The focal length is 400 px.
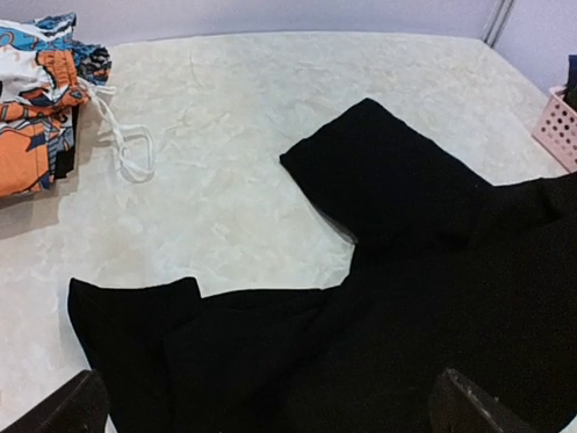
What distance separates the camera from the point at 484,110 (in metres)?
0.564

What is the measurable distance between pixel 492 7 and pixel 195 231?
854 millimetres

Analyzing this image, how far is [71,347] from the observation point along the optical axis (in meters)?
0.249

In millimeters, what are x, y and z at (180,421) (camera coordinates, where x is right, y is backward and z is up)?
(-66, -221, -131)

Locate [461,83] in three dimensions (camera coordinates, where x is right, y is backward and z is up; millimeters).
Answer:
(299, -608, 225)

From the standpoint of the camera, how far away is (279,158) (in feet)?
1.339

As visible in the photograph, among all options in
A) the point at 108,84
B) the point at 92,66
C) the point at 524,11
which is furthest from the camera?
the point at 524,11

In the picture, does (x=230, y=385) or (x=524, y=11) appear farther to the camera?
(x=524, y=11)

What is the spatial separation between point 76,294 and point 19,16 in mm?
440

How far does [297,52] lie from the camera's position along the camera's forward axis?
56.3 cm

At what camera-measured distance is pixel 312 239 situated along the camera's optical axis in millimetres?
350

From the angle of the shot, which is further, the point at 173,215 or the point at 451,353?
the point at 173,215

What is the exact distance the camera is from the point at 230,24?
0.582 meters

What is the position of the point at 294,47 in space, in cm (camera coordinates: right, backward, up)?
(1.1, -57.4, 26.2)

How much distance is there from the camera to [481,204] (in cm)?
39.2

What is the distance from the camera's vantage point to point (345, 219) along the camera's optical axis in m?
0.366

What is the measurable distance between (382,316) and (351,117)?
0.268 m

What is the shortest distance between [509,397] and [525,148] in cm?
41.0

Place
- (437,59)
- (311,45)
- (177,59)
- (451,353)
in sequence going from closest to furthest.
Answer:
(451,353) → (177,59) → (311,45) → (437,59)

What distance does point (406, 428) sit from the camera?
0.723ft

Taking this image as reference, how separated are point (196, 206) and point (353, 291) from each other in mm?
158

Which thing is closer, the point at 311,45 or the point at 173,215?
the point at 173,215

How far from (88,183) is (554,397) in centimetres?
44.9
